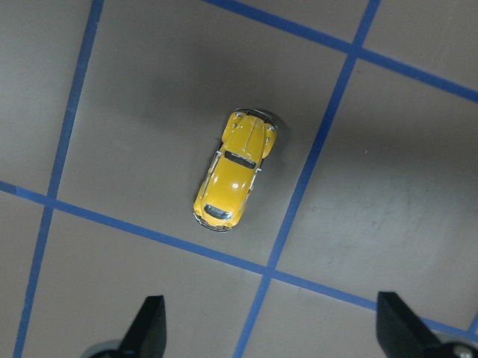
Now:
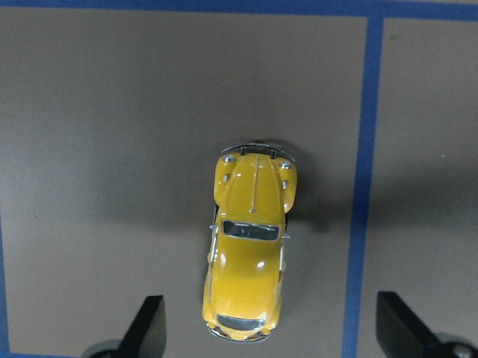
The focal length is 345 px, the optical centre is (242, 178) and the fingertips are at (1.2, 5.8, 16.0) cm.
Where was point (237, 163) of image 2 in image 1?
[242, 119]
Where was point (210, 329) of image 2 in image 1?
[195, 216]
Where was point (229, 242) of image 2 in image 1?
[226, 163]
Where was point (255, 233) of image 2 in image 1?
[242, 162]
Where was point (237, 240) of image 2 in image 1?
[231, 163]
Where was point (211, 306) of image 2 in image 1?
[202, 200]
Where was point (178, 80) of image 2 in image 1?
[221, 54]
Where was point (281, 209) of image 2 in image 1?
[261, 153]
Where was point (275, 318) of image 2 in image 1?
[237, 218]
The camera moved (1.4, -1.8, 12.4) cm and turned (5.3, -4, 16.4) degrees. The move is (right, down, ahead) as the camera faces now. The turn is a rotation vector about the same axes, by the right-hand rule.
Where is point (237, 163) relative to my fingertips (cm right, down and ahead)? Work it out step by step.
In image 1: (242, 119)
Lens distortion: small, but the shift is too small to rely on once the turn is undone
Depth ≈ 19.7 cm
Right of the camera = (x - centre x) * depth / focal length = (237 - 242) * 19.7 / 345 = -0.3 cm
Down from the camera = (y - centre y) * depth / focal length = (163 - 178) * 19.7 / 345 = -0.9 cm
From the fingertips = (right, down, depth) - fingertips = (-0.3, -0.9, 19.7) - (1.2, 5.8, 16.0) = (-1.5, -6.7, 3.7) cm
Would closing now pinch that exact spot? no
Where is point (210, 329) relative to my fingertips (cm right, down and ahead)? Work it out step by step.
In image 1: (195, 216)
Lens distortion: small
Corrected for the turn = (195, 216) rotated by (-5.3, 4, -16.4) degrees = (236, 256)
Shift in y = 256 - 329 = -73 px
Pixels from centre = 256 - 178 = 78 px
Depth = (focal length * move down - pixels from centre * move ahead) / shift = (345 * (-1.8) - 78 * 12.4) / (-73) = (-621 - 967.2) / (-73) = -1588.2 / (-73) = 21.8 cm
Right of the camera = (x - centre x) * depth / focal length = (210 - 242) * 21.8 / 345 = -2.0 cm
Down from the camera = (y - centre y) * depth / focal length = (329 - 178) * 21.8 / 345 = 9.5 cm
From the fingertips = (right, down, depth) - fingertips = (-2.0, 9.5, 21.8) - (1.2, 5.8, 16.0) = (-3.2, 3.7, 5.8) cm
Would closing now pinch that exact spot? no
